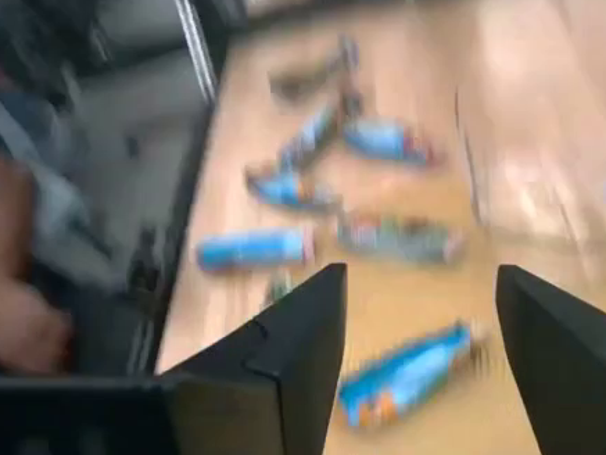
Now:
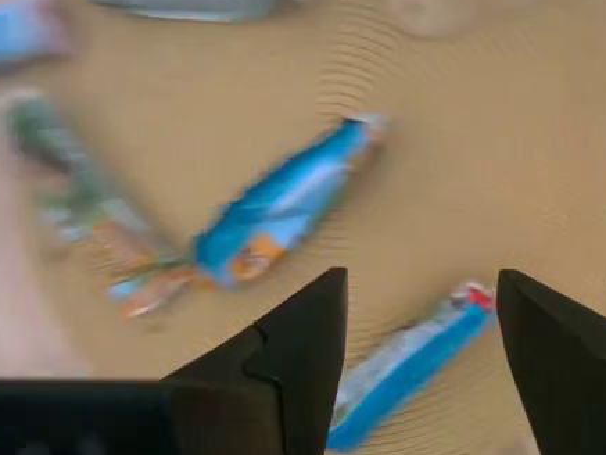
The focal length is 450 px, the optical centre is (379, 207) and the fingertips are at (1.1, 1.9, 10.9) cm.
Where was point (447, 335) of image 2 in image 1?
out of view
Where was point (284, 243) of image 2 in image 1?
[396, 409]
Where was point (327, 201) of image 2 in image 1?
[432, 384]
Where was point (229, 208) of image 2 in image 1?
[370, 370]
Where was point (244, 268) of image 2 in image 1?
[367, 420]
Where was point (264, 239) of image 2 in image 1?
[384, 400]
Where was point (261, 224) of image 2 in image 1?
[385, 387]
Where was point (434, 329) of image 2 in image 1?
out of view
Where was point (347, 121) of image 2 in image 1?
[458, 323]
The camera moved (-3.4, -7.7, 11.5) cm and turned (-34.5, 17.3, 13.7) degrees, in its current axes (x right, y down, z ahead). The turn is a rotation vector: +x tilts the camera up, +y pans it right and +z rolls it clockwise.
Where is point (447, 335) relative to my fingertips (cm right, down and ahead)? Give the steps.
In image 1: out of view, so can't triangulate
Estimated depth ~ 21.7 cm
Right of the camera = (x - centre x) * depth / focal length = (447 - 379) * 21.7 / 450 = 3.3 cm
Down from the camera = (y - centre y) * depth / focal length = (335 - 207) * 21.7 / 450 = 6.2 cm
Offset = (right, down, depth) - fingertips = (3.3, 6.2, 21.7) - (1.1, 1.9, 10.9) = (2.2, 4.3, 10.8) cm
If I closed now, would that point be between the fingertips? no
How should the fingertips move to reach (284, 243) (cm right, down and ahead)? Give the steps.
In image 1: (396, 409)
Lens distortion: small
Corrected for the turn = (396, 409) rotated by (34.5, -17.3, -13.7) degrees = (272, 134)
Shift in y = 134 - 243 = -109 px
Pixels from centre = 134 - 207 = -73 px
Depth = (focal length * move down - pixels from centre * move ahead) / shift = (450 * (-7.7) - (-73) * 11.5) / (-109) = (-3465 - (-839.5)) / (-109) = -2625.5 / (-109) = 24.1 cm
Right of the camera = (x - centre x) * depth / focal length = (284 - 379) * 24.1 / 450 = -5.1 cm
Down from the camera = (y - centre y) * depth / focal length = (243 - 207) * 24.1 / 450 = 1.9 cm
Offset = (right, down, depth) - fingertips = (-5.1, 1.9, 24.1) - (1.1, 1.9, 10.9) = (-6.2, 0.0, 13.2) cm
If I closed now, would that point be between the fingertips? no
